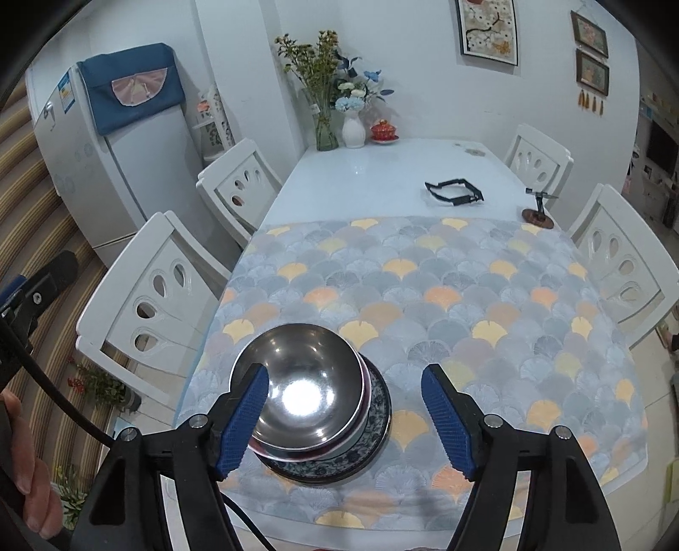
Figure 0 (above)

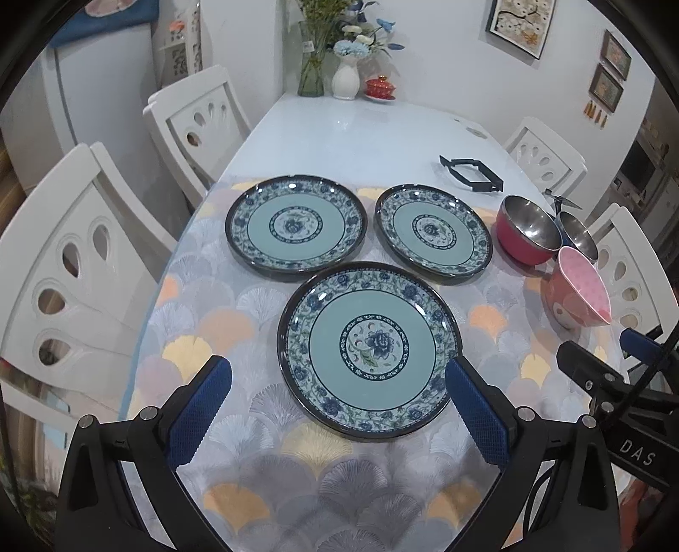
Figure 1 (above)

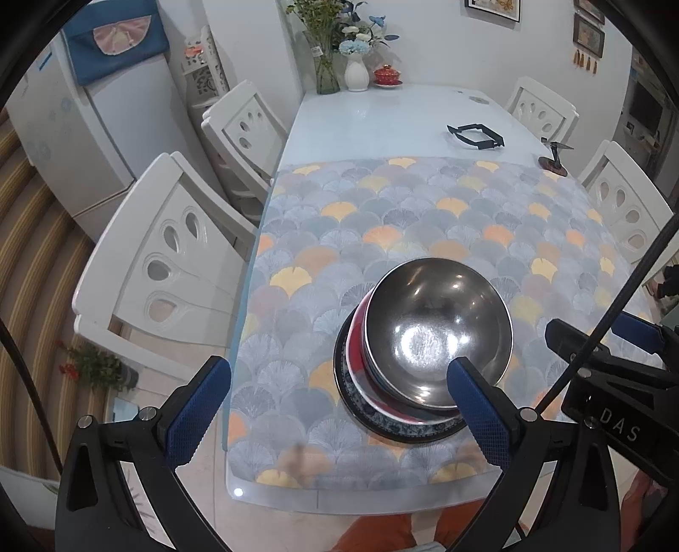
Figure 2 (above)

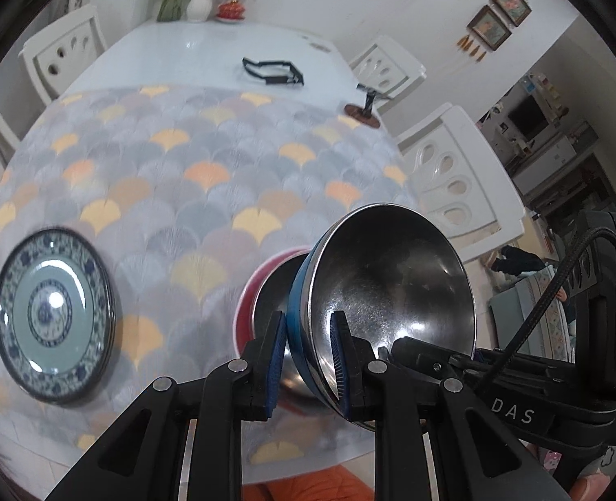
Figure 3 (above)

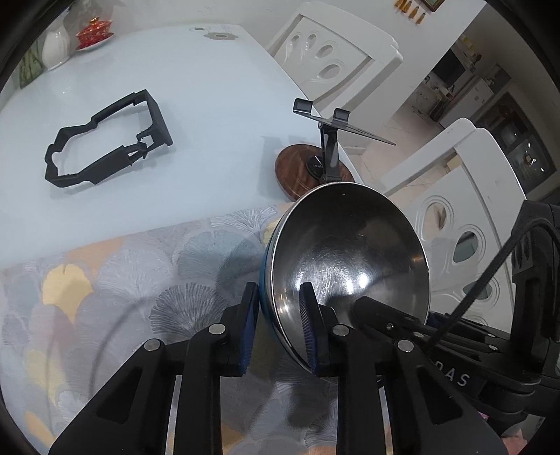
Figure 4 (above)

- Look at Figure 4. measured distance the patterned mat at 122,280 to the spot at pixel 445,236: 35 centimeters.
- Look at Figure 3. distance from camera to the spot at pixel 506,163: 341 centimeters.
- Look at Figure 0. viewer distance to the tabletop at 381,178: 69 centimeters.
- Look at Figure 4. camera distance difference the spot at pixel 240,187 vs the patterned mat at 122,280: 7 centimeters.
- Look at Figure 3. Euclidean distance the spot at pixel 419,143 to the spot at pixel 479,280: 167 centimeters.
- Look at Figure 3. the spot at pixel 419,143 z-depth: 53 centimeters.
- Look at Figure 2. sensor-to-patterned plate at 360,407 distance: 23 centimeters.
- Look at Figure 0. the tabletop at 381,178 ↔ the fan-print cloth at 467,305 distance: 49 centimeters.
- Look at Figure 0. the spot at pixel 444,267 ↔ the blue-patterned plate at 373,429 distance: 29 centimeters.
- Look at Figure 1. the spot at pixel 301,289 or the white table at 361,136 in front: The spot at pixel 301,289.
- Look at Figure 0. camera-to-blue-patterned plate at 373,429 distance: 26 centimeters.
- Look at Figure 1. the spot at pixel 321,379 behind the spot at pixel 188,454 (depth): 15 centimeters.
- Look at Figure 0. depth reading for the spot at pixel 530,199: 56 centimeters.
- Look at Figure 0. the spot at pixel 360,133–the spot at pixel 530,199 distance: 66 centimeters.
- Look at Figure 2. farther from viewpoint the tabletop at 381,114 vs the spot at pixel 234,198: The spot at pixel 234,198.
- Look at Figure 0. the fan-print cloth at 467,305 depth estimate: 36 centimeters.
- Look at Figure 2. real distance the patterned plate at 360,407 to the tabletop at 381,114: 74 centimeters.
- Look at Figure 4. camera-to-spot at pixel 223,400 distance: 11 centimeters.
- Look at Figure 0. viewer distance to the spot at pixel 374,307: 39 centimeters.
